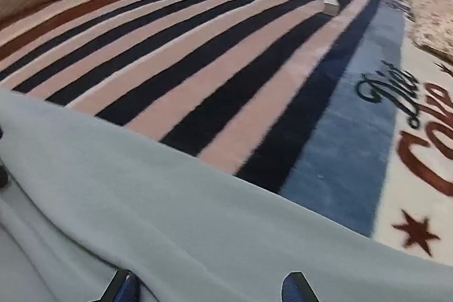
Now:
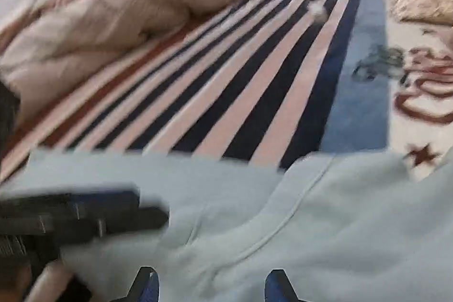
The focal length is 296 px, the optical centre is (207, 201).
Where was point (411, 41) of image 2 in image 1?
[427, 74]
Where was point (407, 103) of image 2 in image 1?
[412, 149]
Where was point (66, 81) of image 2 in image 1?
[25, 0]
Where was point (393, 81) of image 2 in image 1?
[401, 114]
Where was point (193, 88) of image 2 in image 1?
[154, 42]
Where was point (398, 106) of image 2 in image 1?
[401, 150]
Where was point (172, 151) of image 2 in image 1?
[94, 120]
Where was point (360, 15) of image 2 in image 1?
[375, 23]
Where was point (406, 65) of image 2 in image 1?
[418, 99]
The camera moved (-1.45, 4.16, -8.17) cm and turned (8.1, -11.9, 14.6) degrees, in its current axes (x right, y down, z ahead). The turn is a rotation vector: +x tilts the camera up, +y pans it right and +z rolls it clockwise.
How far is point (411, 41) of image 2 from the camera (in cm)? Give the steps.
Match in image 1: (427, 74)
Lens distortion: too large to triangulate
Depth ≈ 35.8 cm
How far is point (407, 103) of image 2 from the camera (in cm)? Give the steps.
Match in image 1: (412, 149)
Lens distortion: too large to triangulate
Depth ≈ 26.4 cm
